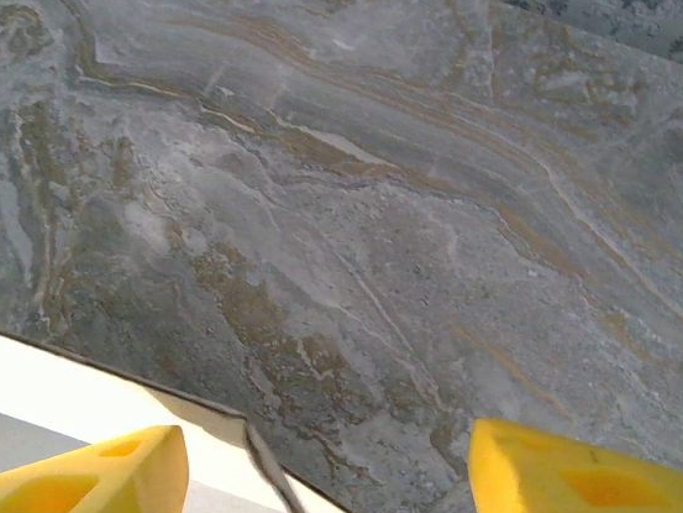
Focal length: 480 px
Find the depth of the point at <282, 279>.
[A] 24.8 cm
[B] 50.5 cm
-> [A]
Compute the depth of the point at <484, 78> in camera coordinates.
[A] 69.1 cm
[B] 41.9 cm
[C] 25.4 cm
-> [C]
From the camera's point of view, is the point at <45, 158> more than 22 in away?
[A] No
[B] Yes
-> [A]
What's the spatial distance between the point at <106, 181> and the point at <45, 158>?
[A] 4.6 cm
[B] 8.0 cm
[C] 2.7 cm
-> [A]
